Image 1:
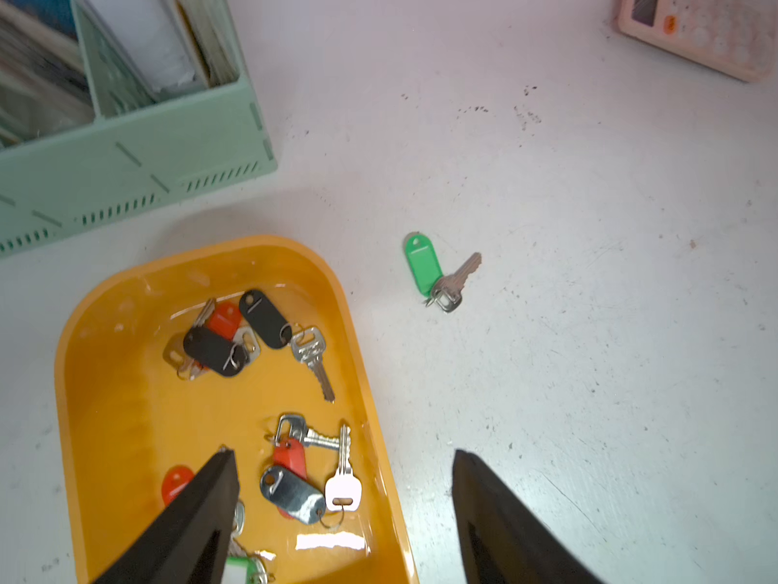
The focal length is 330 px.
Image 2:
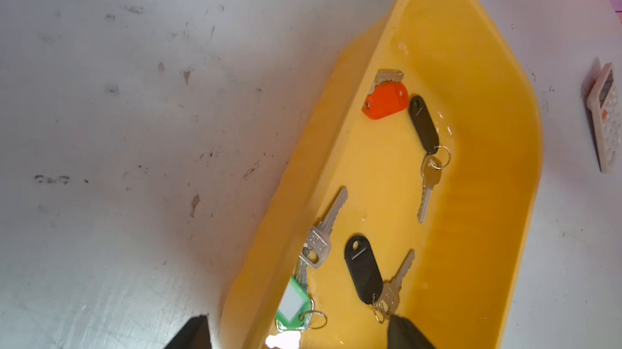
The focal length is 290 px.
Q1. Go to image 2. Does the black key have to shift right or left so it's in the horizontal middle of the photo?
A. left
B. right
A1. A

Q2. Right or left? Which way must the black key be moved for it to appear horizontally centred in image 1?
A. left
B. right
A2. B

